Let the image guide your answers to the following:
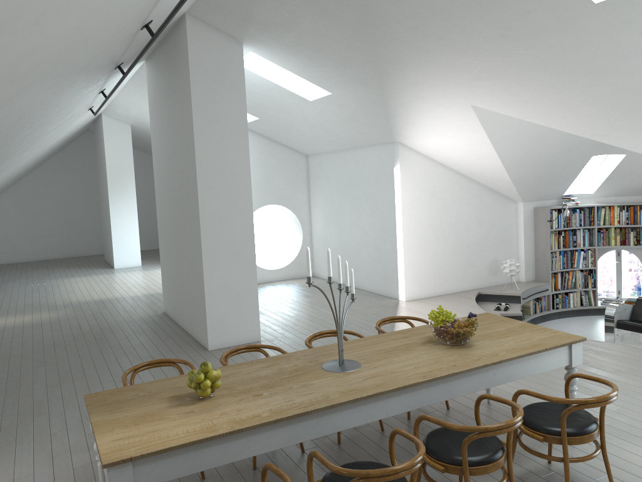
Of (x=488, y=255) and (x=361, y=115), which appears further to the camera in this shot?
(x=488, y=255)

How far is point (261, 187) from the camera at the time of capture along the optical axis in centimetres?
1150

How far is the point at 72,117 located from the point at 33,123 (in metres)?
3.27

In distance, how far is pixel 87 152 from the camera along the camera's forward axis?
18236mm

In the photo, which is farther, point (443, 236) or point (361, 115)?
point (443, 236)

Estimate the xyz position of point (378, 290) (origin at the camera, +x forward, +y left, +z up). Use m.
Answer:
(9.89, -1.02, -1.18)

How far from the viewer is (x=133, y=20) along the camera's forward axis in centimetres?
457

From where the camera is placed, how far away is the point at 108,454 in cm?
266

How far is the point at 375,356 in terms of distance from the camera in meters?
3.92

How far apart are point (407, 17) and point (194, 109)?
289cm

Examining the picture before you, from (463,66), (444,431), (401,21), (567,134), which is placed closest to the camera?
(444,431)

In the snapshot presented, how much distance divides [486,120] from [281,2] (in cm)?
304

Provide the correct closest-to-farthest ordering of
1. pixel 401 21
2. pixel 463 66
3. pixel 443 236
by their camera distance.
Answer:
pixel 401 21
pixel 463 66
pixel 443 236

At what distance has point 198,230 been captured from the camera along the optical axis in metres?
6.97

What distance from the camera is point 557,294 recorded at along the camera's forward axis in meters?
10.2

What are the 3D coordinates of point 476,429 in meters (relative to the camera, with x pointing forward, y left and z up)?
(2.90, -0.81, -1.07)

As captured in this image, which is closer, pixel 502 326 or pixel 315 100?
pixel 502 326

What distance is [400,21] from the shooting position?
5297 mm

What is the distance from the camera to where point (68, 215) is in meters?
18.1

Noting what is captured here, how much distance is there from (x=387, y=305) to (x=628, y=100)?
4742mm

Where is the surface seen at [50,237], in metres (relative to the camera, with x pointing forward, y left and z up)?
(17.85, 8.69, -0.42)

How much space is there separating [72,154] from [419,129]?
1378 centimetres

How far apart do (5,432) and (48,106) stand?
3234mm
